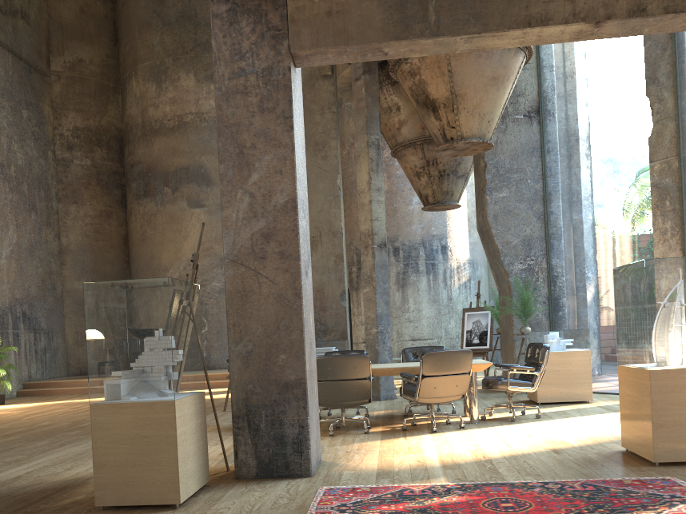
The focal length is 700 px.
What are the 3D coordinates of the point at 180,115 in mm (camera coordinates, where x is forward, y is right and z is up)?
(19761, -4478, 3852)

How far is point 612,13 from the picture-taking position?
18.2 ft

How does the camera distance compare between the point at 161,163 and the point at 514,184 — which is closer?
the point at 514,184

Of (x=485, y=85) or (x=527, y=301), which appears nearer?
(x=485, y=85)

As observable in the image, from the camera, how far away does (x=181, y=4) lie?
65.9 ft

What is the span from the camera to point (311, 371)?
18.8 feet

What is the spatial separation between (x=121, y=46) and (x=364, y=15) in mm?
17533

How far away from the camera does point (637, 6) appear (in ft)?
18.1

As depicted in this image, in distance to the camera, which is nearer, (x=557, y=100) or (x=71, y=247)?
(x=71, y=247)

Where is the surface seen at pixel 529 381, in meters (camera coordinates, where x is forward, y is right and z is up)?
(8.11, 2.16, -1.45)

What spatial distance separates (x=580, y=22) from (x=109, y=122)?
715 inches

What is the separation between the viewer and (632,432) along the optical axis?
5.61 m

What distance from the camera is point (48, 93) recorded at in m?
20.1

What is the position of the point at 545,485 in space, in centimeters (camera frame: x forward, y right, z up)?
(465, 137, -154)

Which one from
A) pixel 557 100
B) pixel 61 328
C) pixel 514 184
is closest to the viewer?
pixel 514 184

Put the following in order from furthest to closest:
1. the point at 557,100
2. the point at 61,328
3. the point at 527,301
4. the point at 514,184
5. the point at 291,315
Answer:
the point at 557,100
the point at 61,328
the point at 514,184
the point at 527,301
the point at 291,315

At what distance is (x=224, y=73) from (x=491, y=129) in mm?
5343

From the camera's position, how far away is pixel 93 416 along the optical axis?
15.0 ft

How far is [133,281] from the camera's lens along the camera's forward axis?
3777 centimetres

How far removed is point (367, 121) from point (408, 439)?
6.26m

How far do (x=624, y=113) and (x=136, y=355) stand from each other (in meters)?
38.3

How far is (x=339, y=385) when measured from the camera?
7485mm

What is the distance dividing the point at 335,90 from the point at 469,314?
17.6ft
